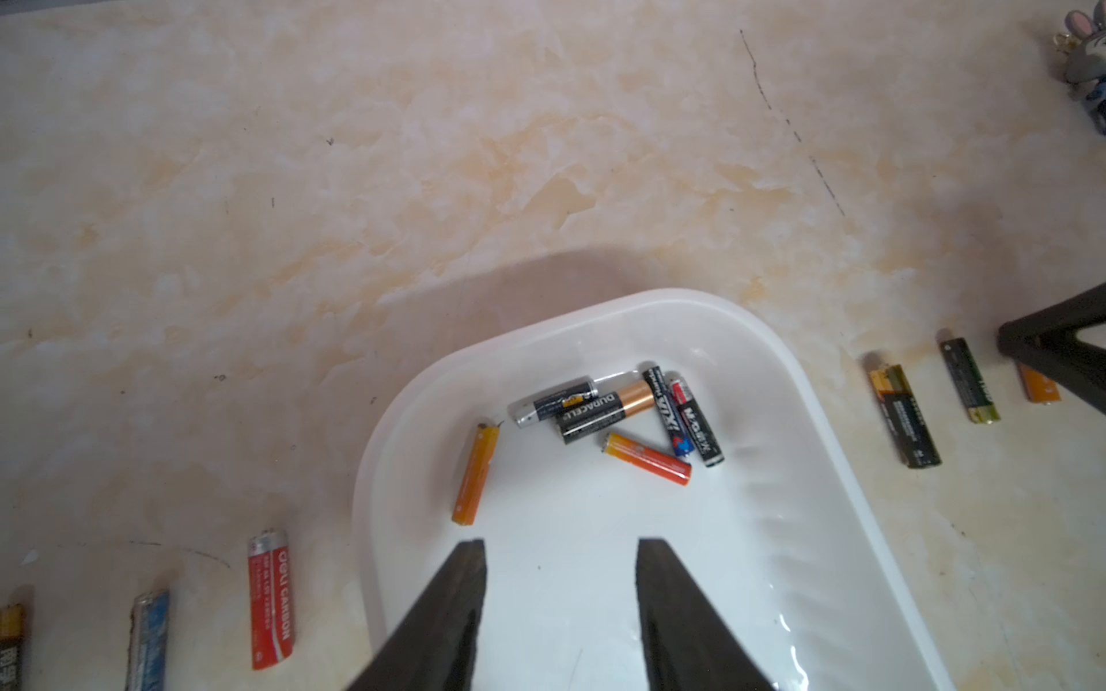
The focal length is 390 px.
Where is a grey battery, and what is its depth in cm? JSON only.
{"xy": [578, 392], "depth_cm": 19.1}
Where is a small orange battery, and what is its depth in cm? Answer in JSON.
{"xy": [620, 447], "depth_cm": 18.5}
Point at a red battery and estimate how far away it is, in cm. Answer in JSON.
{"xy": [271, 569], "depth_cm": 16.5}
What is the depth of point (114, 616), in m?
0.167
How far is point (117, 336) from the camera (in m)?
0.198
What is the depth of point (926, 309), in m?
0.226
